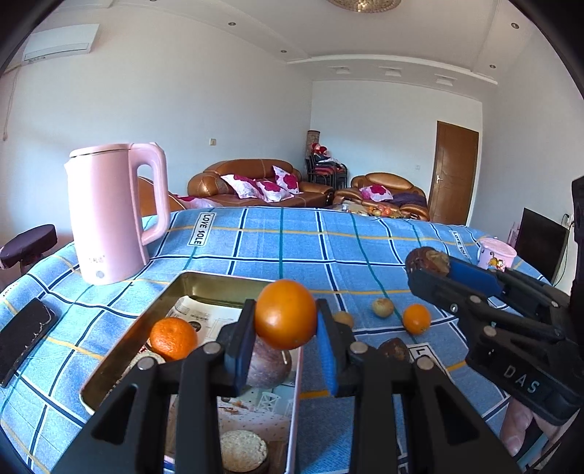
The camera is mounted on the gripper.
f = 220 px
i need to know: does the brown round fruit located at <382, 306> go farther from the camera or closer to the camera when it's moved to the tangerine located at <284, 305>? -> Closer.
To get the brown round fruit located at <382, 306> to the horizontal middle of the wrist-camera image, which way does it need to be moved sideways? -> Left.
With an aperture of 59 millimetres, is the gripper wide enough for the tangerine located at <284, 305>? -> Yes.
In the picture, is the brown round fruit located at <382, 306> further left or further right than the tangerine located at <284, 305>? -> Right.
